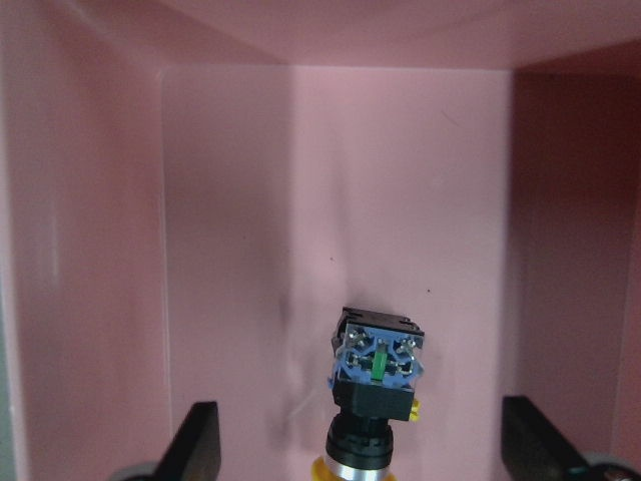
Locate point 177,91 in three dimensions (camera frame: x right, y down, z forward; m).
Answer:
(-0.062, -0.065, 0.200)

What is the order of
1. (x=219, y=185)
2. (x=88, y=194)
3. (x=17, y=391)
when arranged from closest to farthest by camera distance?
(x=17, y=391), (x=88, y=194), (x=219, y=185)

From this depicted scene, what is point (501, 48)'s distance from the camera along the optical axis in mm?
180

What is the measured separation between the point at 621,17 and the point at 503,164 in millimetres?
73

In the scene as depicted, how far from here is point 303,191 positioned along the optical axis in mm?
208

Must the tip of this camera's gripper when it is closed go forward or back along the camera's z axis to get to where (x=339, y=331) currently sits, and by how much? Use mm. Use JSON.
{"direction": "forward", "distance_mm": 38}

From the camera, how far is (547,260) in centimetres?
21.6

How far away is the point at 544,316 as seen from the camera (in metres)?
0.219

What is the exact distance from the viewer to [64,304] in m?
0.132

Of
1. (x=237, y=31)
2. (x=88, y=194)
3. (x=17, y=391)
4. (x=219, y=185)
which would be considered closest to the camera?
(x=17, y=391)

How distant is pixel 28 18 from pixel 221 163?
3.81 inches

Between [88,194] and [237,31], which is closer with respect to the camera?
[88,194]

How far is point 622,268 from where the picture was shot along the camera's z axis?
0.713 ft

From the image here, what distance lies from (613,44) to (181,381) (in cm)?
22.7

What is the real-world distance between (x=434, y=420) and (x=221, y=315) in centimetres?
11.3

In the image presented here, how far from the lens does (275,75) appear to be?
0.202 meters

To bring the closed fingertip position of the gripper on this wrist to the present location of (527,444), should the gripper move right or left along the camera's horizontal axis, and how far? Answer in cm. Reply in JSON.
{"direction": "right", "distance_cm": 4.4}

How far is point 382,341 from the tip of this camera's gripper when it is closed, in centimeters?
3.7

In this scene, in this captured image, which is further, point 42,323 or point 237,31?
point 237,31

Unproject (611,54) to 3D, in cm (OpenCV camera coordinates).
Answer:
(11.6, -7.5, 18.5)

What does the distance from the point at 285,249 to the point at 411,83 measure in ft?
0.302

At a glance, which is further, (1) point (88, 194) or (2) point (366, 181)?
(2) point (366, 181)

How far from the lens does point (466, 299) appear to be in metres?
0.217

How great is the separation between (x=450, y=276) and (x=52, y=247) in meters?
0.161

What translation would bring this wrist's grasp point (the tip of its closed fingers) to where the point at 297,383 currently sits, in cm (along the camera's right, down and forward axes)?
(-2.3, 0.8, 5.8)

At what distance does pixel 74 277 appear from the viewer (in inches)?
5.42

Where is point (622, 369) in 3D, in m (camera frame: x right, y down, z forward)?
(0.144, 0.061, 0.222)
